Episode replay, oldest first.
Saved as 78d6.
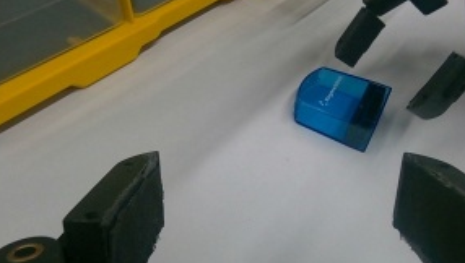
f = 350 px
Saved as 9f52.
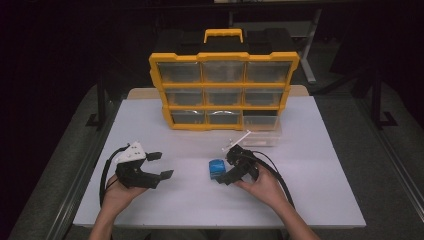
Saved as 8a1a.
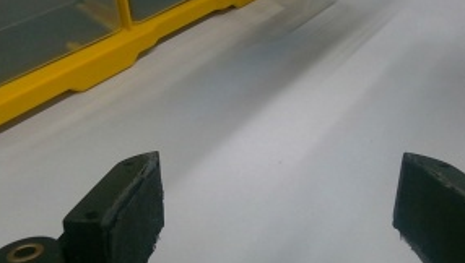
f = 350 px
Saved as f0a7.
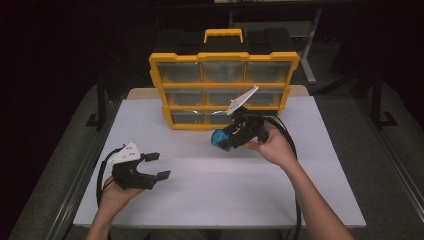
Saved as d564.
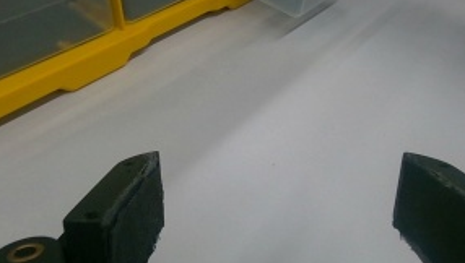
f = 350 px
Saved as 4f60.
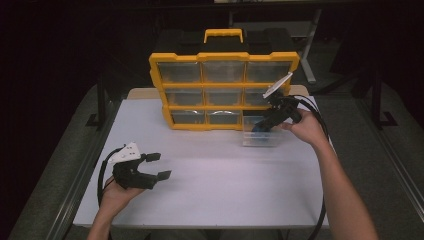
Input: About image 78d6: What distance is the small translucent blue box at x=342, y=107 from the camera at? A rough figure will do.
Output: Depth: 9 inches.
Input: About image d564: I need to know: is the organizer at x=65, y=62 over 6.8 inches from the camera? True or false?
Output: True
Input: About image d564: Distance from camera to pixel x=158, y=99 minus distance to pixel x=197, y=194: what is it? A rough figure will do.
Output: 2 inches, approximately.
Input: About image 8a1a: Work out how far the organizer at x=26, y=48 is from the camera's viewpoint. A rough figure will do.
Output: The organizer at x=26, y=48 sits about 10 inches away.
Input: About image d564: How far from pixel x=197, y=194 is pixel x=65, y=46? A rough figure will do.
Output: It's about 6 inches.
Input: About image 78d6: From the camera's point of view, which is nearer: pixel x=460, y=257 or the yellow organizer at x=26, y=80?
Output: Pixel x=460, y=257, it seems.
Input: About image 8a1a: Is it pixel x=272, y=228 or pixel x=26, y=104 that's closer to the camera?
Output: It looks like pixel x=272, y=228 is nearer.
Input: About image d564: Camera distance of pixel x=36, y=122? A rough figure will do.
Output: Around 10 inches.
